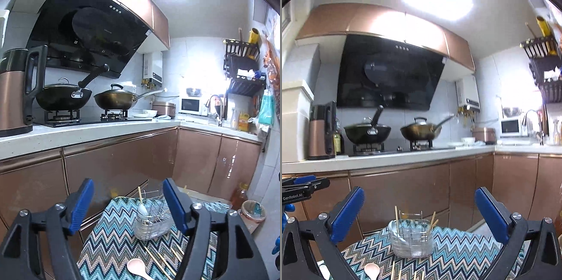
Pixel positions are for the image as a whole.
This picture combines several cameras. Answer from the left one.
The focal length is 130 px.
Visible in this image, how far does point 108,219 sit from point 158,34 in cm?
150.1

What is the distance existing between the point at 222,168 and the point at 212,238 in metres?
0.951

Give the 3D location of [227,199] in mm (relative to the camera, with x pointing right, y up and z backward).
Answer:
(958, -621, -1079)

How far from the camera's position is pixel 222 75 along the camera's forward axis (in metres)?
1.389

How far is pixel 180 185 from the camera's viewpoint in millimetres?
1374

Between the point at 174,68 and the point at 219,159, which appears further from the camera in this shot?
the point at 174,68

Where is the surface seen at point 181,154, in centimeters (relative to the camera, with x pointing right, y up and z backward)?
(43.4, -15.0, -132.9)

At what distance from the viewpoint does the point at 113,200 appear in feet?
1.813

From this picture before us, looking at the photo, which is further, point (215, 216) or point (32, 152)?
point (32, 152)

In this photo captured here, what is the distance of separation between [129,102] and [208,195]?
1216 millimetres

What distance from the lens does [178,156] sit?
1351 millimetres

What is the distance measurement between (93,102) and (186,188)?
4.209ft

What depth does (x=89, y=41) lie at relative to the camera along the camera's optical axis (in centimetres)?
64.5

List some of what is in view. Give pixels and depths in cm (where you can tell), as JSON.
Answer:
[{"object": "white spoon", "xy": [142, 210], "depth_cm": 33.3}, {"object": "white counter", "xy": [78, 133], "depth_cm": 37.2}, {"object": "zigzag-patterned cloth", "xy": [109, 239], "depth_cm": 33.7}, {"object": "kettle", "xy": [14, 92]}, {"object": "microwave", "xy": [192, 105], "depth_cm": 167.3}, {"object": "clear utensil holder", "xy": [153, 222]}]

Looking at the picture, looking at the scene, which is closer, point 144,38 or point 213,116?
point 144,38

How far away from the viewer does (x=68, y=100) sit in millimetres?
513

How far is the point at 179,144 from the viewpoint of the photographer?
1.330 m

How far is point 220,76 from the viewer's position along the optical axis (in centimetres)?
140.2
